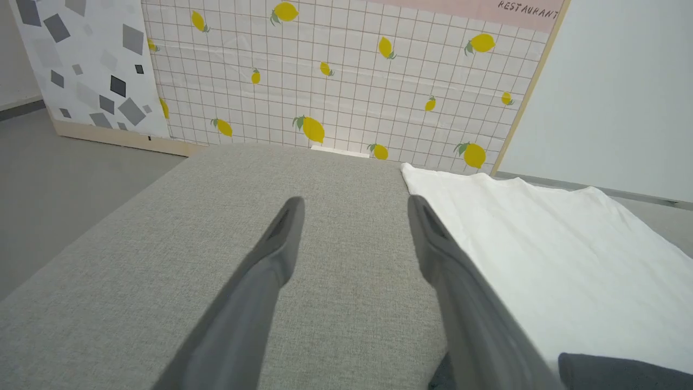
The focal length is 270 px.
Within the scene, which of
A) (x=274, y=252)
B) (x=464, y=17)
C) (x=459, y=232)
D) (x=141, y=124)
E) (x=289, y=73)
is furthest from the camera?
(x=141, y=124)

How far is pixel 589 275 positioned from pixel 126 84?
1.36 metres

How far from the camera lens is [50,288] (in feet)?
0.68

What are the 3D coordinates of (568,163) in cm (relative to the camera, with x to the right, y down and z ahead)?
(96.8, -9.8, 111.7)

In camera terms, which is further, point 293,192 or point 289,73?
point 289,73

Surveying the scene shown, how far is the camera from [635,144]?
1045mm

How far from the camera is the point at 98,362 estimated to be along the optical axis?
0.17 meters

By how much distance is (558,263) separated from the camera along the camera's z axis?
0.28 meters

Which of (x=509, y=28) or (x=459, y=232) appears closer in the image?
(x=459, y=232)

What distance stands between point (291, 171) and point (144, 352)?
10.85 inches

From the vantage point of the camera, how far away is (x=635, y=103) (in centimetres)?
96.7

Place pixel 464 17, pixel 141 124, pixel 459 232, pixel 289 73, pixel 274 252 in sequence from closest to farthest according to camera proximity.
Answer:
pixel 274 252
pixel 459 232
pixel 464 17
pixel 289 73
pixel 141 124

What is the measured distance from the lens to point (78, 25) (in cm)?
86.2

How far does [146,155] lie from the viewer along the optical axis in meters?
1.11

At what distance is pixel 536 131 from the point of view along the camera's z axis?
3.481 ft

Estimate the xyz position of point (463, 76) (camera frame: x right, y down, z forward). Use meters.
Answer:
(0.378, -0.349, 0.836)

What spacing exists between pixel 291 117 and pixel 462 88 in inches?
23.25

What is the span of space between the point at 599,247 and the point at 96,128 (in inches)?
62.76

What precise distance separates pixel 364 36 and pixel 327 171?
596 mm

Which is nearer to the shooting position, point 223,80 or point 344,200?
point 344,200

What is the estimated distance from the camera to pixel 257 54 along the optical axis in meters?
0.87

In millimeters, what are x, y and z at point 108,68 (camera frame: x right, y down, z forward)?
(-866, -431, 936)

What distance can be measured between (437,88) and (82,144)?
150.8 centimetres
